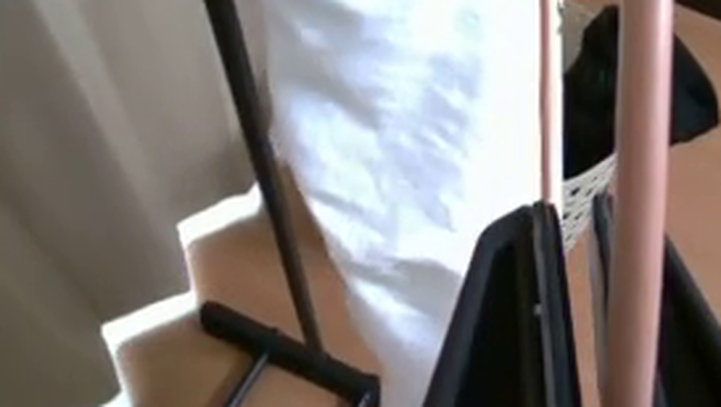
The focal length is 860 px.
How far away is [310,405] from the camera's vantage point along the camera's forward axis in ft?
4.156

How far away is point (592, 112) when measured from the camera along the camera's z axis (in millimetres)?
1119

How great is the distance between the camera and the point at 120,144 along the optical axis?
1071 mm

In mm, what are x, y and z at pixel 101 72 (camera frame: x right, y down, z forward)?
(-281, -144, 1038)

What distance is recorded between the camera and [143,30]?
108.7 cm

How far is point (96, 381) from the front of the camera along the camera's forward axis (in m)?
1.225

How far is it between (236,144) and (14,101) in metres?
0.447

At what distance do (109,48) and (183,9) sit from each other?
0.104 meters

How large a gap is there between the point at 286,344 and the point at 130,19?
0.497 m

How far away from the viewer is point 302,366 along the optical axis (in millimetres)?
1275

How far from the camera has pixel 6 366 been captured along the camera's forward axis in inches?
42.16

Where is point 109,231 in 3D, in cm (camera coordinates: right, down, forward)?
(-30.7, 3.7, 114.8)

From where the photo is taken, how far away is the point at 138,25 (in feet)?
3.537

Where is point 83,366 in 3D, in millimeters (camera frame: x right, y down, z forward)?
(-354, 213, 1181)

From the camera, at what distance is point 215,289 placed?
138.5 cm
